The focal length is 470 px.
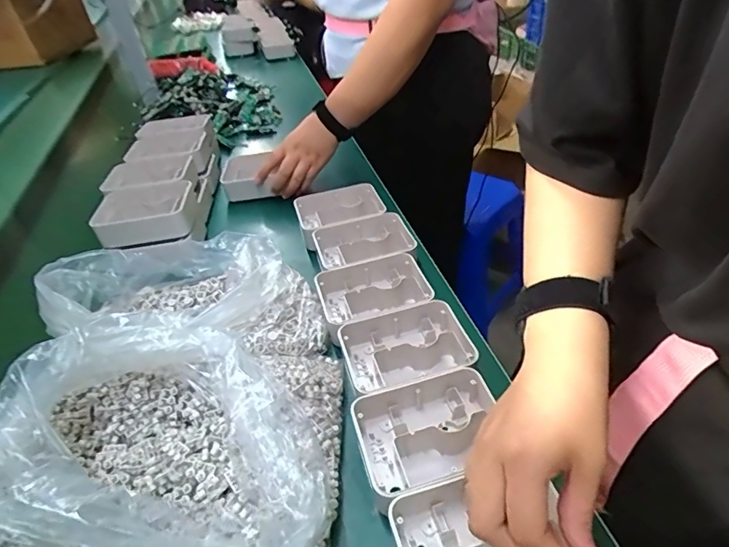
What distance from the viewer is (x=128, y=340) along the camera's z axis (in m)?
0.416

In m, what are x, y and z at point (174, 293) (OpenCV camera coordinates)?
(-0.241, 0.025, 0.592)

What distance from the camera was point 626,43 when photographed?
230mm

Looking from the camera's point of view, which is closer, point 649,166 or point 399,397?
point 649,166

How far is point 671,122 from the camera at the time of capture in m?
0.230

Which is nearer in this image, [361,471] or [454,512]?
[454,512]

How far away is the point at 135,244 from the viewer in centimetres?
64.1

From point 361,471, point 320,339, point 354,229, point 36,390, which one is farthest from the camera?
point 354,229

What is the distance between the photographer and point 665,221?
0.233 meters

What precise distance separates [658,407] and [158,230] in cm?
58.7

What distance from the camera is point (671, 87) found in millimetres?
222

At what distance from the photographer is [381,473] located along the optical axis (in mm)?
414

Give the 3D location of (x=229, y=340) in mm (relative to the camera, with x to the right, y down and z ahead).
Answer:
(-127, 63, 439)

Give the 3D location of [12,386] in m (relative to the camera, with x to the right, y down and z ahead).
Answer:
(-0.257, 0.083, 0.342)

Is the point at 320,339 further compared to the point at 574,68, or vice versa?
the point at 320,339

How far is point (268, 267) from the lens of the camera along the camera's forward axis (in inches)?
21.63

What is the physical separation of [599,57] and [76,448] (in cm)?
49.6

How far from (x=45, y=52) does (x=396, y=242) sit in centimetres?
179.0

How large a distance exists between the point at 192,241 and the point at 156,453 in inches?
12.27

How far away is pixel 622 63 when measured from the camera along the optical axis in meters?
0.237

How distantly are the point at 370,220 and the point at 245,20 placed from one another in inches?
47.92

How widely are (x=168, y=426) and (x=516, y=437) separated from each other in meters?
0.336

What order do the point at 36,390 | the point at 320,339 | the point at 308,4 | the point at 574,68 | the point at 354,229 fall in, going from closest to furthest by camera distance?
the point at 574,68
the point at 36,390
the point at 320,339
the point at 354,229
the point at 308,4
